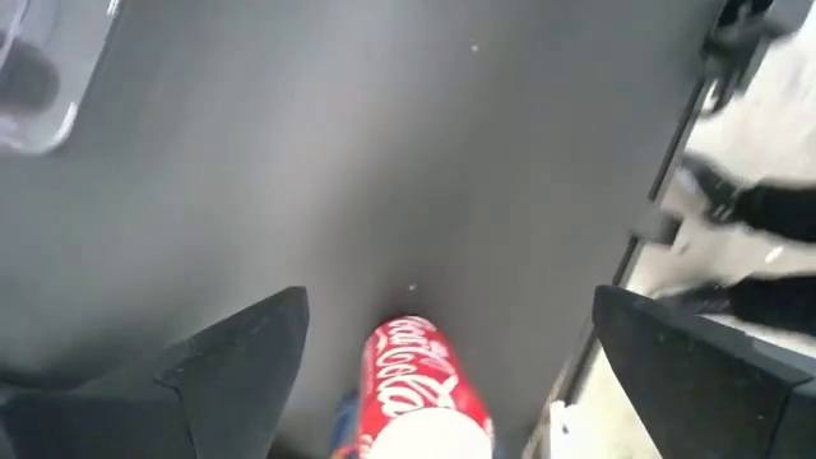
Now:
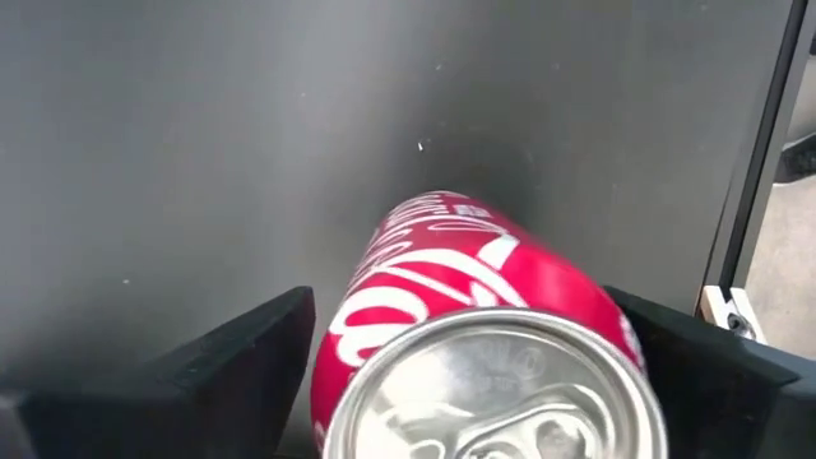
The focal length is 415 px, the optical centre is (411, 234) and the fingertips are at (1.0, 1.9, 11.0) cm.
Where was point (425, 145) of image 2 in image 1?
[412, 288]
